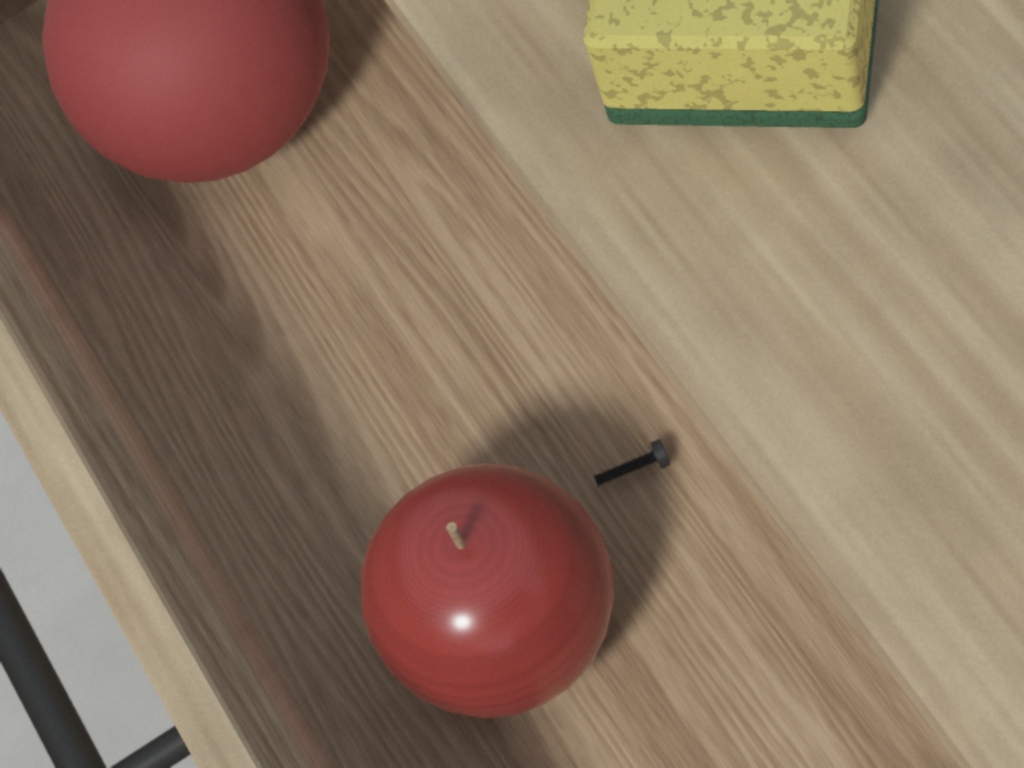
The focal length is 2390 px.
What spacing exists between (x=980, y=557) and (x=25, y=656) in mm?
238

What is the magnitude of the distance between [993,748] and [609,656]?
15.1 centimetres

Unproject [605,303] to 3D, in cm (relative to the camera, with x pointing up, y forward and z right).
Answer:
(2.2, 65.5, 2.6)

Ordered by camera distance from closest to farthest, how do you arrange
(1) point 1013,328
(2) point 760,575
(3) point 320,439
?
(1) point 1013,328
(2) point 760,575
(3) point 320,439

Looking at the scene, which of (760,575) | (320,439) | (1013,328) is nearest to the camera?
(1013,328)

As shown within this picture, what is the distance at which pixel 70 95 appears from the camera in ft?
2.161

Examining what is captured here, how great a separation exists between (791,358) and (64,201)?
0.273 metres

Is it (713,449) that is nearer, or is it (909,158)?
(909,158)

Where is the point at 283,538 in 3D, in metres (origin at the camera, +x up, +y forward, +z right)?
(-0.042, 0.643, -0.061)

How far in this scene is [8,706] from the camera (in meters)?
1.003

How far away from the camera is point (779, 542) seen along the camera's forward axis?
61.3cm

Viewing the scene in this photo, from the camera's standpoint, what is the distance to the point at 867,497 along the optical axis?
50.5 cm

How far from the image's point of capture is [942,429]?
508 millimetres

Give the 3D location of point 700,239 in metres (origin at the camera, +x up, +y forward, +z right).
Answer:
(0.033, 0.541, 0.043)

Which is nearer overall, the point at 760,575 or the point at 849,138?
the point at 849,138

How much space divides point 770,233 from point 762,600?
0.112 meters

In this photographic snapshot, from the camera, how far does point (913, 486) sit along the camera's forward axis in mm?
503

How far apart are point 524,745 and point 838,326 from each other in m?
0.147

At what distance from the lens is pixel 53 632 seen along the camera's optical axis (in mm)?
1014

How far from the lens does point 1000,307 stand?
51.8 cm

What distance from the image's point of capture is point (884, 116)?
546mm

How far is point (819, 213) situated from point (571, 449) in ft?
0.412
